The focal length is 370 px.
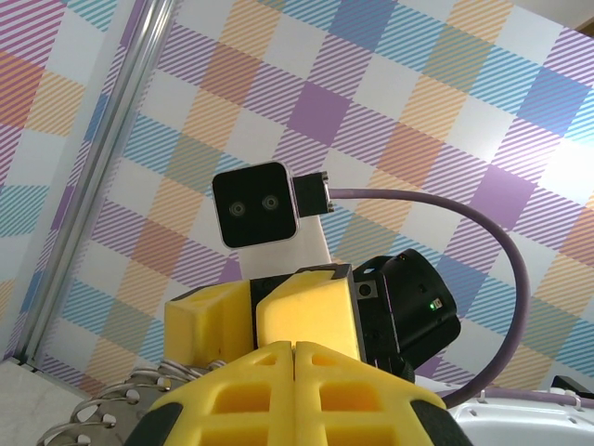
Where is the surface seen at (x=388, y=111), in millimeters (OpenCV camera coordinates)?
(169, -197, 635)

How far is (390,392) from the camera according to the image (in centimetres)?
6.6

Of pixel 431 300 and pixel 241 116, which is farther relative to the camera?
pixel 241 116

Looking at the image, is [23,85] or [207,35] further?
[207,35]

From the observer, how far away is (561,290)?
2.100 feet

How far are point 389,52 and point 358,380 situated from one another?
0.659 m

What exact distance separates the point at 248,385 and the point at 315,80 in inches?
25.15

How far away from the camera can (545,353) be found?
65.3 cm

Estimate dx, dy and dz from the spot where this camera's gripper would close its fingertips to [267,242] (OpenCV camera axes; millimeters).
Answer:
(-13, -26, 100)

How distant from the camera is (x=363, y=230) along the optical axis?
2.169ft

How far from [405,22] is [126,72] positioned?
0.493m

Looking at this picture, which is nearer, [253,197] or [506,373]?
[253,197]

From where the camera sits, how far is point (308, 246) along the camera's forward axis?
19.4cm

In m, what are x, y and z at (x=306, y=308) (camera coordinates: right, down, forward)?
(0.004, 0.025, 0.107)

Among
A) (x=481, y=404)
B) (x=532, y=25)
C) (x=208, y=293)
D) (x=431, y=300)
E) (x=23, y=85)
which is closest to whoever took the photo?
(x=208, y=293)

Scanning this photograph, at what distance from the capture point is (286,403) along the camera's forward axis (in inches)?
2.50

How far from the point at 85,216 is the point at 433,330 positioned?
66.4 cm

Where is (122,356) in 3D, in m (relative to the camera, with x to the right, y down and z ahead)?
(-0.341, 0.267, 0.732)

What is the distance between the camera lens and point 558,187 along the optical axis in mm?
622

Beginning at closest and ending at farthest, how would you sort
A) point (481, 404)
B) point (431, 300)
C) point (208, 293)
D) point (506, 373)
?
point (208, 293) < point (431, 300) < point (481, 404) < point (506, 373)

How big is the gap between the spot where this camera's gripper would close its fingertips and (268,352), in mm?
12

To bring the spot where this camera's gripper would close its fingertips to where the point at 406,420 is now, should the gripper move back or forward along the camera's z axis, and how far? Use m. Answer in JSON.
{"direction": "back", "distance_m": 0.035}

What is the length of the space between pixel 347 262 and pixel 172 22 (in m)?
0.540

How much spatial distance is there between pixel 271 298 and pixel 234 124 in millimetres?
604

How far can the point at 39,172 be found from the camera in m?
0.571

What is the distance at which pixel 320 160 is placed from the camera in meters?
0.655

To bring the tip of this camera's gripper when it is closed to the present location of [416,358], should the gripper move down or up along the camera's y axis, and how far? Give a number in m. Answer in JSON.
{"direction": "down", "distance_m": 0.058}
